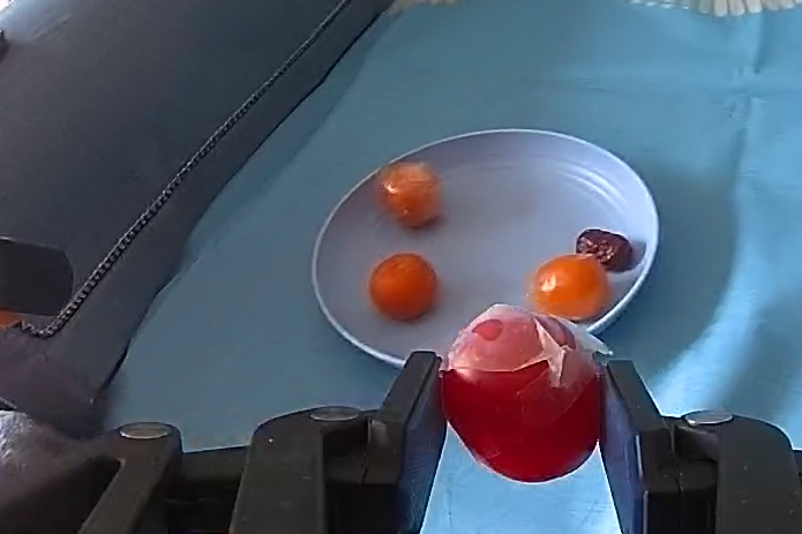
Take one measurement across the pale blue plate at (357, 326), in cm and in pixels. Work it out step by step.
Actual span ≈ 20.2 cm
Edges: (310, 268), (659, 216)
Apparent span = √((659 - 310)² + (268 - 216)²) = 353 px
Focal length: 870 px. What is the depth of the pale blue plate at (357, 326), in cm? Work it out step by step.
Depth = focal length · actual span / apparent span = 870 · 20.2 / 353 = 49.8 cm
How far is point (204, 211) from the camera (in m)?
0.569
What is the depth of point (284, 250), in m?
0.521
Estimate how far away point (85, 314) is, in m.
0.446
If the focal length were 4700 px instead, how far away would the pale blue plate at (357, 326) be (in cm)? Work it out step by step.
Depth = focal length · actual span / apparent span = 4700 · 20.2 / 353 = 269.0 cm
